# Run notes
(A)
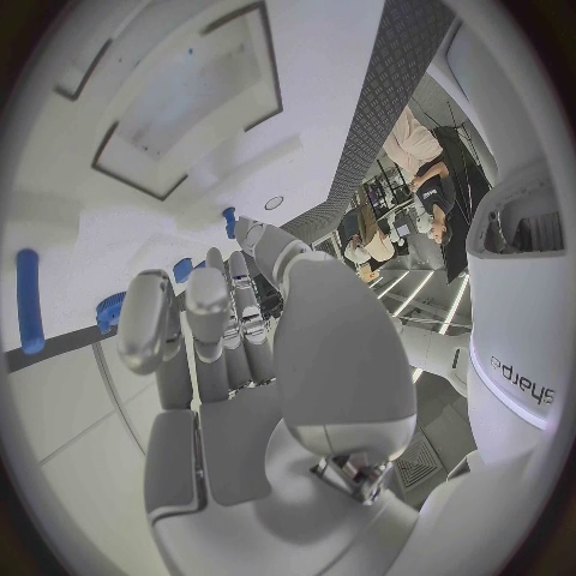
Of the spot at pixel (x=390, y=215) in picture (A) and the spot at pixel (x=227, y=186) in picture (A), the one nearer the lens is the spot at pixel (x=227, y=186) in picture (A).
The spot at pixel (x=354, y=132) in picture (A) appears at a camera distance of 11 cm.
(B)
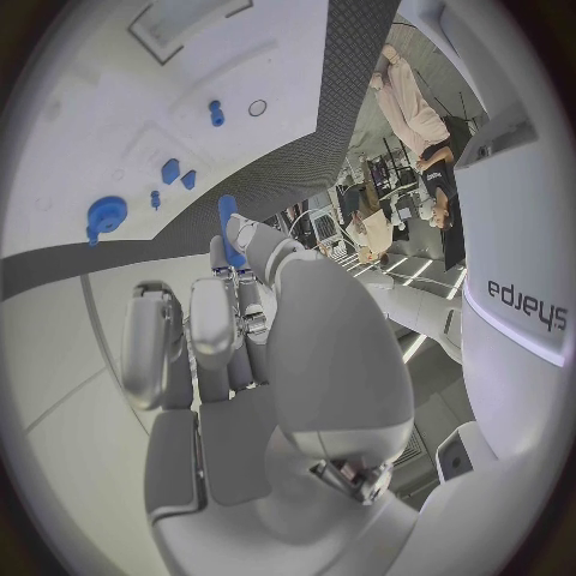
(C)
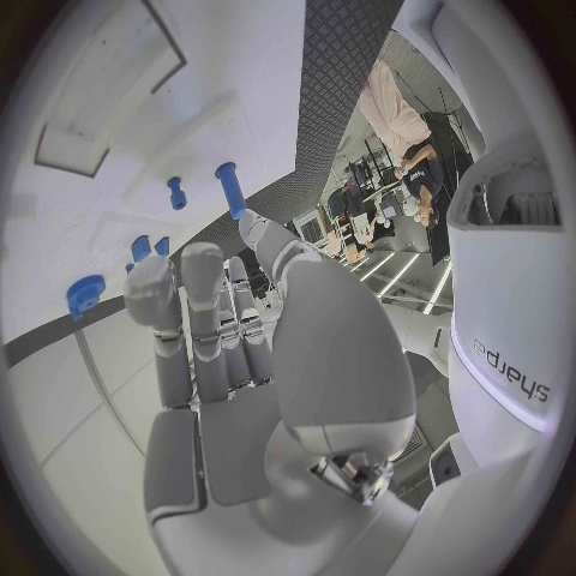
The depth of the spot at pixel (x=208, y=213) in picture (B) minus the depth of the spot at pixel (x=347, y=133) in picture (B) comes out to 10 cm.
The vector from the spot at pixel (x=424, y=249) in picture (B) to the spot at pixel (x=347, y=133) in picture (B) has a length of 398 cm.
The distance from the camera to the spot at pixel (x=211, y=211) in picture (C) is 20 cm.
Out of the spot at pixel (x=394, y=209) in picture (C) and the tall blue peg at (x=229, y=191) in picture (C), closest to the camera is the tall blue peg at (x=229, y=191) in picture (C).
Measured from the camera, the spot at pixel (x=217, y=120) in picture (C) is 8 cm away.
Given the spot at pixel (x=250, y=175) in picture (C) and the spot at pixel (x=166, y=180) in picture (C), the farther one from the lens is the spot at pixel (x=250, y=175) in picture (C).
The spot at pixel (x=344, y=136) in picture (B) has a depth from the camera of 26 cm.
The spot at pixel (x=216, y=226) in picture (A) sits 14 cm from the camera.
